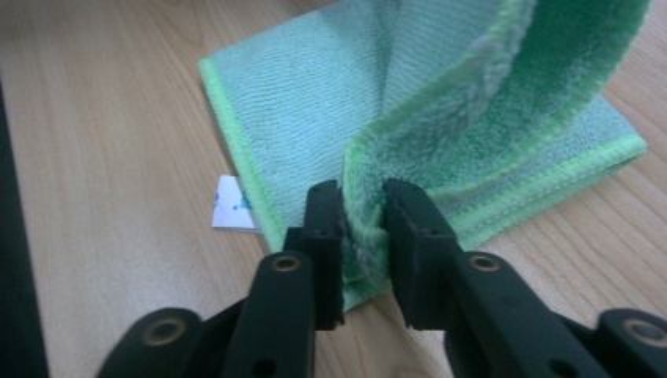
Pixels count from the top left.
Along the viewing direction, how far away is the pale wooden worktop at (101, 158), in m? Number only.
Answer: 0.153
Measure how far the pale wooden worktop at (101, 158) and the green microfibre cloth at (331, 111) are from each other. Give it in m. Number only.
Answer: 0.107
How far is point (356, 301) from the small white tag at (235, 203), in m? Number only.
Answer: 0.062
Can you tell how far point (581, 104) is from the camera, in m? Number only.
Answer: 0.098
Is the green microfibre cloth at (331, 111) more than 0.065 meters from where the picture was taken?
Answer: Yep.
